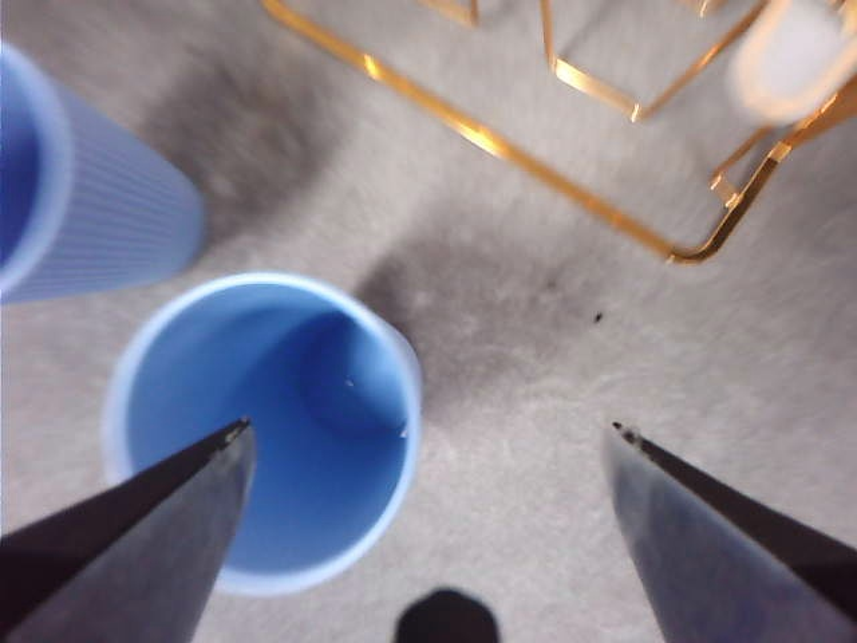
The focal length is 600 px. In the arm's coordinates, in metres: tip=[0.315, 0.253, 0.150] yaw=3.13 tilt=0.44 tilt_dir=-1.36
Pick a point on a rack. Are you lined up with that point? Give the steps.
Rack: at (469, 130)
Where the gripper would land: (467, 396)
Gap right in the image ≈ 0.001 m
Gap up in the image ≈ 0.116 m
Image right, in the arm's axes = (cos(yaw), sin(yaw)) = (cos(3.13), sin(3.13)) = (-1.000, 0.012)
Image up, in the arm's axes = (-sin(yaw), cos(yaw)) = (-0.012, -1.000)
Move = gap right * image right + gap up * image up = 0.001 * (-1.000, 0.012) + 0.116 * (-0.012, -1.000) = (-0.002, -0.116) m
New position = tip + move = (0.315, 0.253) + (-0.002, -0.116) = (0.313, 0.137) m
Length of the move = sqrt((-0.002)^2 + (-0.116)^2) = 0.116 m
Lined up (within 0.02 m)? 0.116 >= 0.02, so no
